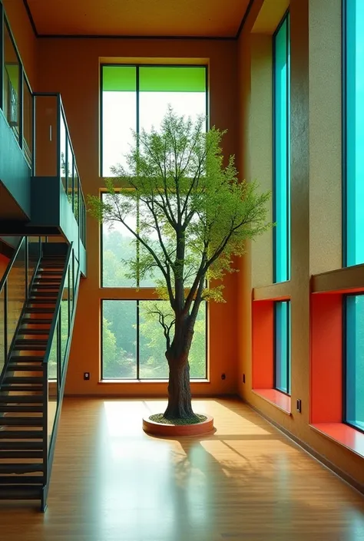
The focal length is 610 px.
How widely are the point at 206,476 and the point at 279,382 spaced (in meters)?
4.68

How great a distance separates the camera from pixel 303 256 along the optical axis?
8.30 metres

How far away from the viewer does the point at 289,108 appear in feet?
32.7

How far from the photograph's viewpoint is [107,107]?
13.8m

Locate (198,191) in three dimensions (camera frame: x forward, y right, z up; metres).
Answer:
(10.12, 0.27, 1.31)

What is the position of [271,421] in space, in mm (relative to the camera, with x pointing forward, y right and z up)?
(10070, 1479, -2502)

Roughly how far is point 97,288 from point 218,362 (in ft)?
10.2

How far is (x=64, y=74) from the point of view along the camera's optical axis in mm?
13586

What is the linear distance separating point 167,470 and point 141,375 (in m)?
6.20

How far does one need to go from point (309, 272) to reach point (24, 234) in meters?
3.67

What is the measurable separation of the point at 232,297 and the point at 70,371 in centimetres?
389

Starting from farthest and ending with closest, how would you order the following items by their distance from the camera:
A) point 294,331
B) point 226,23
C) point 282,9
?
point 226,23
point 282,9
point 294,331

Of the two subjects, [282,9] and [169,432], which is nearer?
[169,432]

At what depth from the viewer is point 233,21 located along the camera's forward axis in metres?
13.0

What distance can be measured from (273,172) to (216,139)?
6.63ft

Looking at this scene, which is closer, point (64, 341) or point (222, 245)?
point (64, 341)

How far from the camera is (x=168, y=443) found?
28.7ft

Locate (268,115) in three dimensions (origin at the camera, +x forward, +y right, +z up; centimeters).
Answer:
(1195, 170, 304)

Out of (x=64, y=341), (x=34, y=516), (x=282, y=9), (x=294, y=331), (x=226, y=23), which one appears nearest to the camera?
(x=34, y=516)

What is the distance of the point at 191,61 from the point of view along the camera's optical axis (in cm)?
1383

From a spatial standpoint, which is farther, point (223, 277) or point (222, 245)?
point (223, 277)

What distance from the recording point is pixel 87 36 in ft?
44.6

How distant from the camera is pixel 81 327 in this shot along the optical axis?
13258 mm
